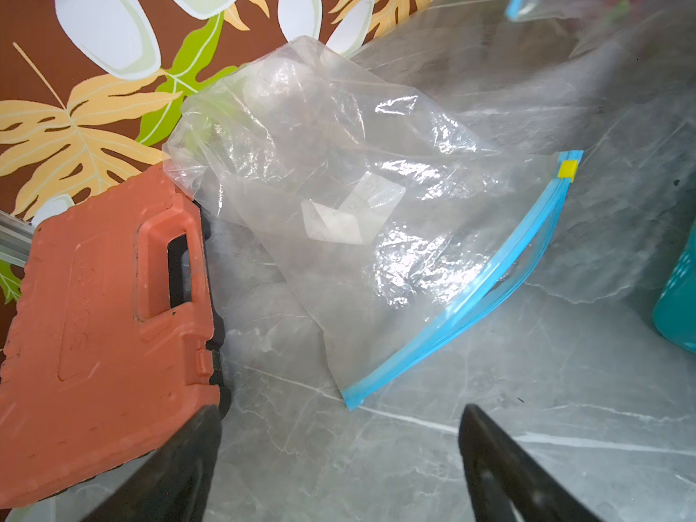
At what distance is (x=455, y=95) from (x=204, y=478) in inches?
15.43

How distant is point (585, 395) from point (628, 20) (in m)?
0.390

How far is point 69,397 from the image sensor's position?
224mm

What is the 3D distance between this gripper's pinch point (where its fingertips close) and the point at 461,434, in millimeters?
40

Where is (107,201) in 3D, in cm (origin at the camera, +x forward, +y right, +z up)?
(31.3, -26.8, 6.2)

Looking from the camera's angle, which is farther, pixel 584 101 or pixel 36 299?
pixel 584 101

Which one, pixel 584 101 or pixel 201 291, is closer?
pixel 201 291

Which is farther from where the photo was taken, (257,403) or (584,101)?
(584,101)

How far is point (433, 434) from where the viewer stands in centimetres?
21.5

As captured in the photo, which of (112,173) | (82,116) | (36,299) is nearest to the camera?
(36,299)

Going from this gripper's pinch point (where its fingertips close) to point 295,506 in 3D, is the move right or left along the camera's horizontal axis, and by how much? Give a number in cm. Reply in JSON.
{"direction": "left", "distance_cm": 3.5}

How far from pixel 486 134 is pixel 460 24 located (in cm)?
19.4

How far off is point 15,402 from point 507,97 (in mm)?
538

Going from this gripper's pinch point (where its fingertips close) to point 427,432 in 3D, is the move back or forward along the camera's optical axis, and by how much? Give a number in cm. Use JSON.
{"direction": "forward", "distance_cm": 12.0}

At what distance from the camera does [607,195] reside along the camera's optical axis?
260 mm

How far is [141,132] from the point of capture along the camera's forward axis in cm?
38.5

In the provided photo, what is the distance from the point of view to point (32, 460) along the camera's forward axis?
8.24 inches

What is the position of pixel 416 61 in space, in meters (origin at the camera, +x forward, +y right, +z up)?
(0.386, 0.088, 0.246)

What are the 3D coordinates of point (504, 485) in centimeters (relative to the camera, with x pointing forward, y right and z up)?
(7.3, 3.8, -5.1)

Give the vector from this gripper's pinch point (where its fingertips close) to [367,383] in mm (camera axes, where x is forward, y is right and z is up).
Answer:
(130, 18, -38)

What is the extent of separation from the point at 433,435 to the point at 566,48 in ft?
1.341

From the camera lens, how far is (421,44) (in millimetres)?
398

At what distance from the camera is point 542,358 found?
0.220m

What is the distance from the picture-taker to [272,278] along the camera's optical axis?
0.973 feet

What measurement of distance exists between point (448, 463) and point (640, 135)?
31.6cm

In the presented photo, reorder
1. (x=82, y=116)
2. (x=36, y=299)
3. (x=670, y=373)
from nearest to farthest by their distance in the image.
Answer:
(x=670, y=373), (x=36, y=299), (x=82, y=116)

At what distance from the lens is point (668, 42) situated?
311 mm
